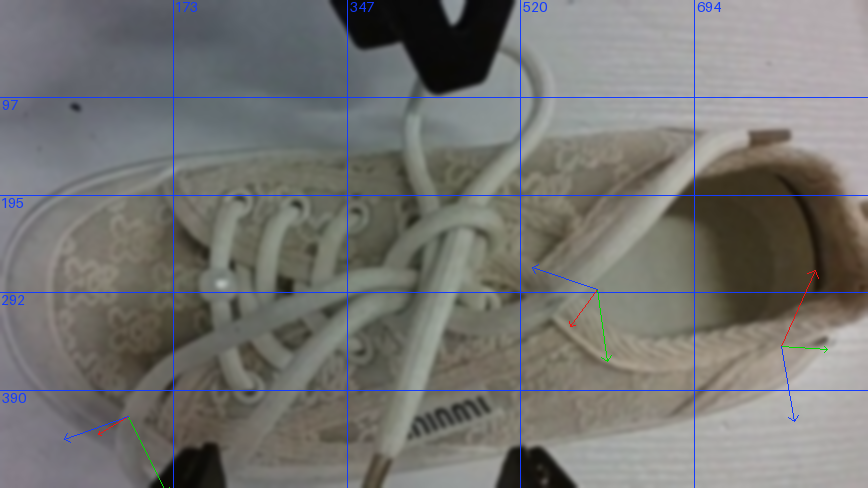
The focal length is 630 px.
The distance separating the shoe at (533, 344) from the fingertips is 41 millimeters.
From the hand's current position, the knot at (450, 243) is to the right.
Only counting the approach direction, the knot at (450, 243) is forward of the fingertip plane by 37 millimeters.
